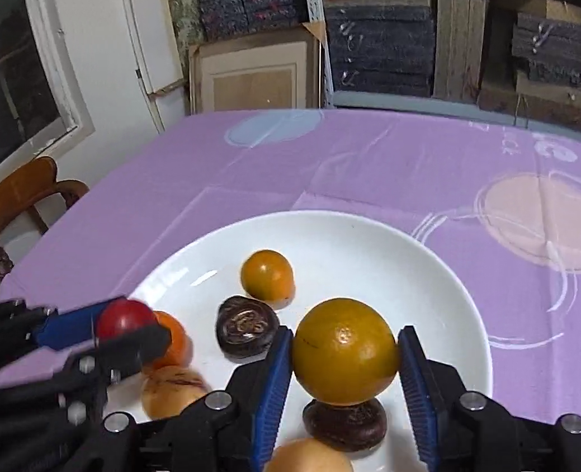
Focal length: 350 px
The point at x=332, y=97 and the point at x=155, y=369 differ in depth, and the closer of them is the point at x=155, y=369.
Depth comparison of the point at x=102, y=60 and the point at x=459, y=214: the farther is the point at x=102, y=60.
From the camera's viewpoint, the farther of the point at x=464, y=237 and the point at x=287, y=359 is the point at x=464, y=237.
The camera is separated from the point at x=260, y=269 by 23.8 centimeters.
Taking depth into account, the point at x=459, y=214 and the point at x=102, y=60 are 141.6 centimeters apart.
